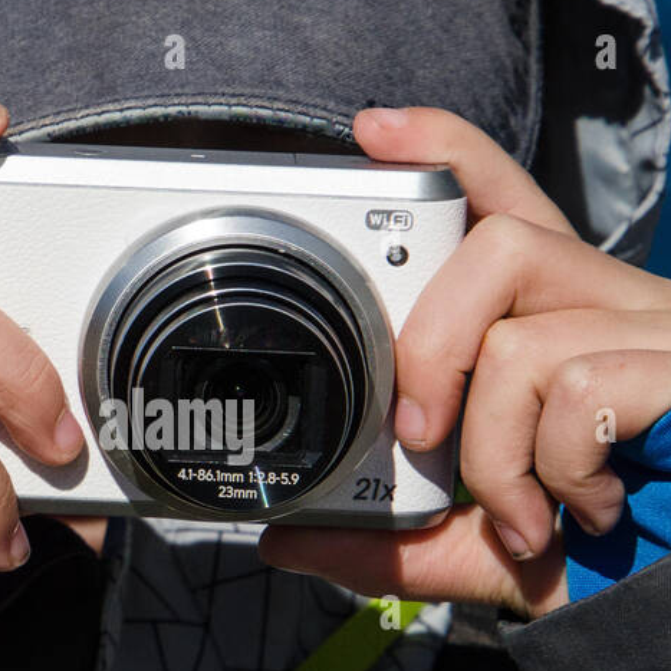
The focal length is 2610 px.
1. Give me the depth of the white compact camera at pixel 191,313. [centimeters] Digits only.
46.0
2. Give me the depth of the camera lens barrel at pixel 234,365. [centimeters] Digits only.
46.9
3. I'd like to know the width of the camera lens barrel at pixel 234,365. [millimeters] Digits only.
52
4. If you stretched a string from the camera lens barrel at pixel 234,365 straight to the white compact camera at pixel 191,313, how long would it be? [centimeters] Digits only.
1.5
